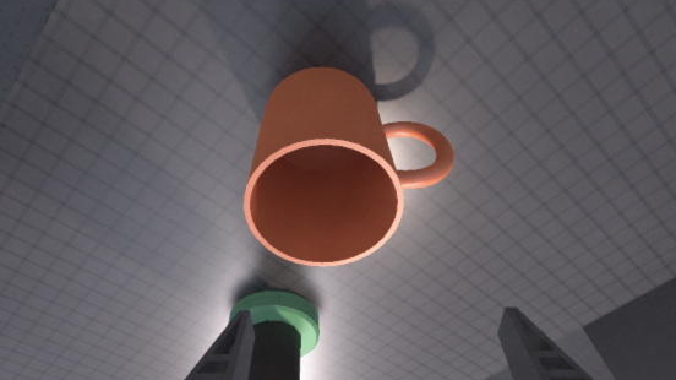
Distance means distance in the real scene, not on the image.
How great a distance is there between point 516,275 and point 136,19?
376 mm

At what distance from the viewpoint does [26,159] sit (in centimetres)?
30.1

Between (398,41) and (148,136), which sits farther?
(148,136)

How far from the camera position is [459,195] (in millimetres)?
340

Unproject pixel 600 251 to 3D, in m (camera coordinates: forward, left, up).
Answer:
(0.385, -0.241, -0.057)

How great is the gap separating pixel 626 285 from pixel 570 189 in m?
0.15

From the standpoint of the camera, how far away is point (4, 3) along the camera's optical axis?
0.99m

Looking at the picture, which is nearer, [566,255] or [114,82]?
[114,82]

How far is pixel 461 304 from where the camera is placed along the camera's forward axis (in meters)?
0.42

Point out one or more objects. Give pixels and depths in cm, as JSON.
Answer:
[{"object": "mug", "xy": [331, 182], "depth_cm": 30.2}]

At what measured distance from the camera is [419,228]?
35.8 centimetres

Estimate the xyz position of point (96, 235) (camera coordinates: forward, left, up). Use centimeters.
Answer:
(34.5, 20.2, -3.8)

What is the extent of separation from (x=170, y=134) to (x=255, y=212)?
11.6 centimetres

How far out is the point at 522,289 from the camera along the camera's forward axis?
1.346 ft

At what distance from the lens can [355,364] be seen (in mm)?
470

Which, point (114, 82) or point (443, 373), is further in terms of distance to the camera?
point (443, 373)

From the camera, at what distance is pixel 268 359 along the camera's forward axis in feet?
1.16

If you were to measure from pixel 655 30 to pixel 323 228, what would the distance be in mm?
250
